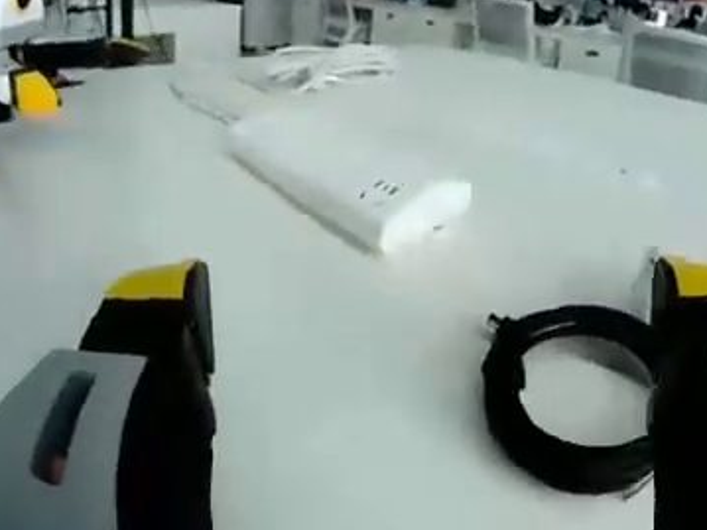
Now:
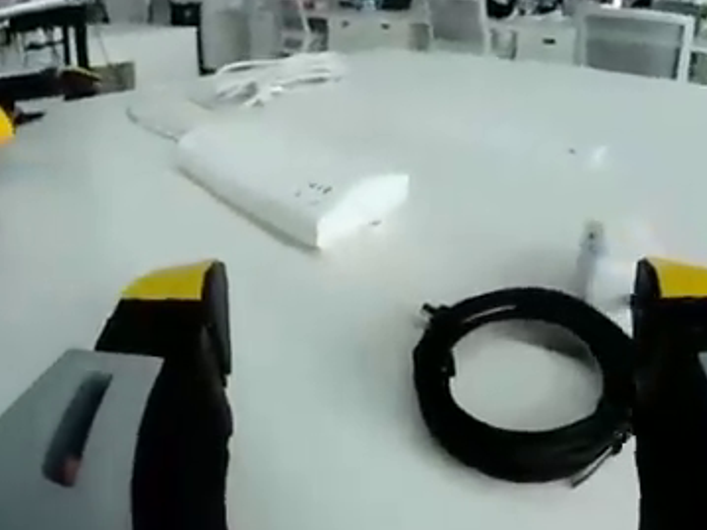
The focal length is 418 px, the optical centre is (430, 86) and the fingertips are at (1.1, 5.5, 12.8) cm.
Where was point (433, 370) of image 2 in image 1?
[503, 382]
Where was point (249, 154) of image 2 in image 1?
[304, 145]
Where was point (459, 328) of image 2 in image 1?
[526, 341]
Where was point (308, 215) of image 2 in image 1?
[373, 216]
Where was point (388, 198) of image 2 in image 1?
[450, 204]
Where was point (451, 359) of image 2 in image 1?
[522, 372]
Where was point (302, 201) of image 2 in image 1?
[367, 202]
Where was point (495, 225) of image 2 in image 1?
[554, 240]
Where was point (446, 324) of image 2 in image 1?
[512, 336]
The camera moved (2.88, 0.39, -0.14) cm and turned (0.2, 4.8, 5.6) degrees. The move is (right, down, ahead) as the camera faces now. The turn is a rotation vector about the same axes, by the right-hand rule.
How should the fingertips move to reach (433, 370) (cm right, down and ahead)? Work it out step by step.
Same point in image 1: (503, 382)
Lens distortion: too large to triangulate
Estimated depth ≈ 13.0 cm
Right of the camera ≈ 0.1 cm
Down from the camera ≈ 10.7 cm
Offset = (right, down, depth) - fingertips = (0.1, 10.7, 13.0) - (1.1, 5.5, 12.8) = (-1.0, 5.2, 0.2) cm
If I closed now, would that point be between the fingertips? no
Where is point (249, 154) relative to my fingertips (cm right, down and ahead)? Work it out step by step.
Same point in image 1: (304, 145)
Lens distortion: too large to triangulate
Estimated depth ≈ 30.7 cm
Right of the camera ≈ -14.4 cm
Down from the camera ≈ 5.4 cm
Offset = (right, down, depth) - fingertips = (-14.4, 5.4, 30.7) - (1.1, 5.5, 12.8) = (-15.5, -0.1, 17.9) cm
If I closed now, would that point be between the fingertips? no
